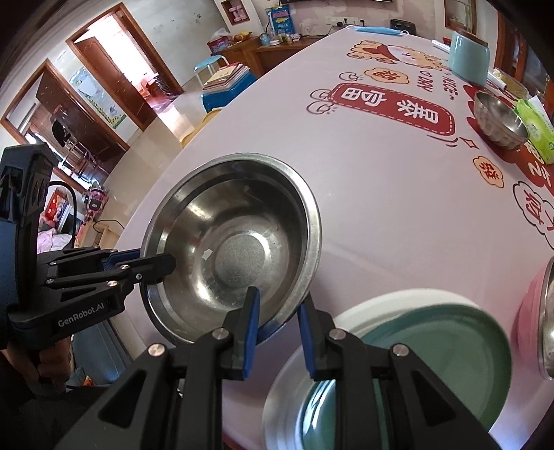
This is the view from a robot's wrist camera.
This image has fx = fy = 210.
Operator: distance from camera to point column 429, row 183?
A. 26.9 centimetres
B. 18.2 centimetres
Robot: B
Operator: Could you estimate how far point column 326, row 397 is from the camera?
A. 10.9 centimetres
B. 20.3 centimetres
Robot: A
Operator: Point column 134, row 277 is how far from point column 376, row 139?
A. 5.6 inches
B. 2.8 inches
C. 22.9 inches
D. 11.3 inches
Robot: D
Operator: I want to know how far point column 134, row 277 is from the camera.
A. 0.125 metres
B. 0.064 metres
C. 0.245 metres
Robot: A
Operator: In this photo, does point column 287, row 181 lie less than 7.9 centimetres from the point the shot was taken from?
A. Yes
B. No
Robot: B
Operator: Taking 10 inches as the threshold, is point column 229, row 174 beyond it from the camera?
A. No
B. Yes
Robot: A
